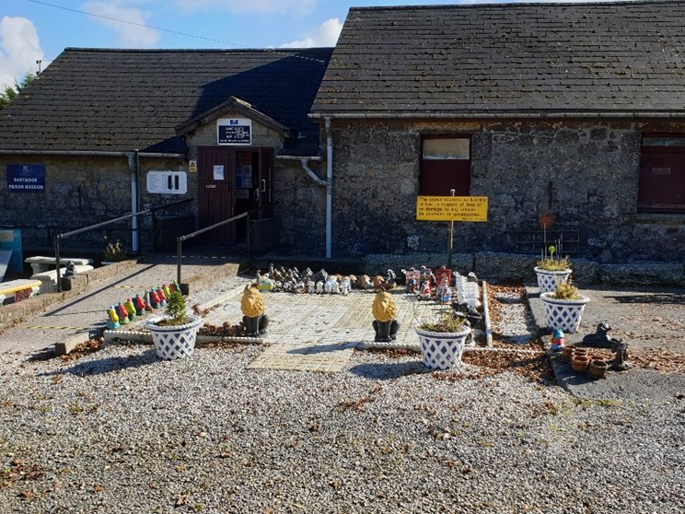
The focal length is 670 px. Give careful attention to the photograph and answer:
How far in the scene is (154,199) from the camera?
15.5m

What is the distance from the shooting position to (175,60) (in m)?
18.6

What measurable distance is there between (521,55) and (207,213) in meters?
7.91

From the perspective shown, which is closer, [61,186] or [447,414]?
[447,414]

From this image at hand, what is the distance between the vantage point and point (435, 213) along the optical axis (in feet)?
39.8

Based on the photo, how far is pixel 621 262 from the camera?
13.2m

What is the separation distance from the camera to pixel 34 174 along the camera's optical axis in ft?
51.3

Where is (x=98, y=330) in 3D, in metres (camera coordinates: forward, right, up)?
(8.80, -3.21, -0.96)

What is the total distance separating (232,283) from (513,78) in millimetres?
7198

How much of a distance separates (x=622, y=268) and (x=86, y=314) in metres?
9.23

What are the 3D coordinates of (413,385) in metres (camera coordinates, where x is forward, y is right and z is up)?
(6.56, 0.71, -1.27)

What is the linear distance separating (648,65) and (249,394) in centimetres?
1175

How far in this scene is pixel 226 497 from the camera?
4.44m

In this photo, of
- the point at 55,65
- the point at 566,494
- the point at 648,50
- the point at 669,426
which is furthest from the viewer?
the point at 55,65

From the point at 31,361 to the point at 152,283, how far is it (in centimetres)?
391

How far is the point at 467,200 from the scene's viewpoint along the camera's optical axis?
1193cm

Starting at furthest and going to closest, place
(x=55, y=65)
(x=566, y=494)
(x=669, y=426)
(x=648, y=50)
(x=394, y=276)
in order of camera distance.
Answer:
(x=55, y=65), (x=648, y=50), (x=394, y=276), (x=669, y=426), (x=566, y=494)

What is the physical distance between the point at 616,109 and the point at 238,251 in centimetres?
814

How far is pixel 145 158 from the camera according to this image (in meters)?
15.3

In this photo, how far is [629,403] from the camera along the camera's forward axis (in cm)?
603

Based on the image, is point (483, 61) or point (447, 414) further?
point (483, 61)

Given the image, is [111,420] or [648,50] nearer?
[111,420]

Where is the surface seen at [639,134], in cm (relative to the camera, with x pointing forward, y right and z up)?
(1284, 578, 238)
